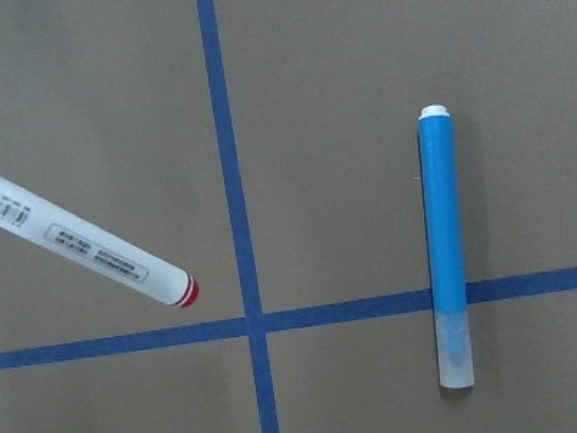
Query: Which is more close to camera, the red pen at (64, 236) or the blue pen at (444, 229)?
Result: the red pen
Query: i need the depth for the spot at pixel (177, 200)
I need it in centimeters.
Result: 37.2 centimeters
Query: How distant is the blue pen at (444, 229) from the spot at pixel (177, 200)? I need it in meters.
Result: 0.150 meters
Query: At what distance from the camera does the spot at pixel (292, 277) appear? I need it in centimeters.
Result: 34.6 centimeters
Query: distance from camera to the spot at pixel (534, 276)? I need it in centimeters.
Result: 30.6 centimeters
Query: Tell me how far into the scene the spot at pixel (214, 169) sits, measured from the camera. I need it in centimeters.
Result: 36.6 centimeters
